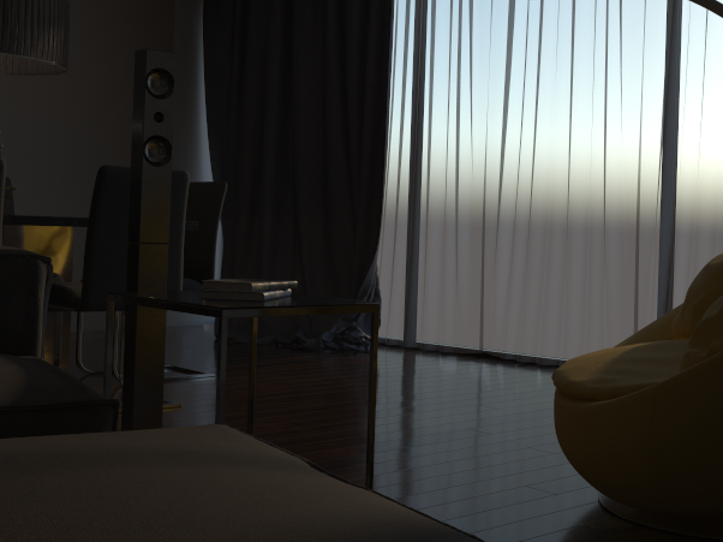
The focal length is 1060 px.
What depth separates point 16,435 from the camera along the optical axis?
2243 millimetres

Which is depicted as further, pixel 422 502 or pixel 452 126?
pixel 452 126

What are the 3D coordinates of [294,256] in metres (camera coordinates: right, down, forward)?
(-0.43, -0.10, 7.26)

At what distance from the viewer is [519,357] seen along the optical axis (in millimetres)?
6065

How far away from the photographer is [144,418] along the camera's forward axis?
3370 mm

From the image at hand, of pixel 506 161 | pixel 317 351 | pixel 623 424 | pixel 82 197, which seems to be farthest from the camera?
pixel 82 197

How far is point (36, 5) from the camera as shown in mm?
4699

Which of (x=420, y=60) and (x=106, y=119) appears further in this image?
(x=106, y=119)

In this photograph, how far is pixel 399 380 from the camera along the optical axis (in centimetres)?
538

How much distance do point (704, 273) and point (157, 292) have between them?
63.2 inches

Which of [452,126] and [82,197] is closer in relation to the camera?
[452,126]

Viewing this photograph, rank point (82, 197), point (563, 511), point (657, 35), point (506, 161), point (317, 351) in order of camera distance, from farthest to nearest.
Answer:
point (82, 197)
point (317, 351)
point (506, 161)
point (657, 35)
point (563, 511)

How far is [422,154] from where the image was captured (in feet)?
21.9

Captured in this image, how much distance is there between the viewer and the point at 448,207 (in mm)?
6494

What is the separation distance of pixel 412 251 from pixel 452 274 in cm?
35

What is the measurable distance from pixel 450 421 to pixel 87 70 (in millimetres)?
4365

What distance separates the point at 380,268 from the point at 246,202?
115cm

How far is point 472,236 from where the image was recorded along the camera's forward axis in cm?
639

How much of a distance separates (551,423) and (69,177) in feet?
14.4

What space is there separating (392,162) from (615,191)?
5.75 feet

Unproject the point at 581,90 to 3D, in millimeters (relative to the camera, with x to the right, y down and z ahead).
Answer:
(1213, -1003, 5745)

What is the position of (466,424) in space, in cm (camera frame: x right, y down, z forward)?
(41, 60, 417)

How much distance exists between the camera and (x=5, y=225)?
4.99m
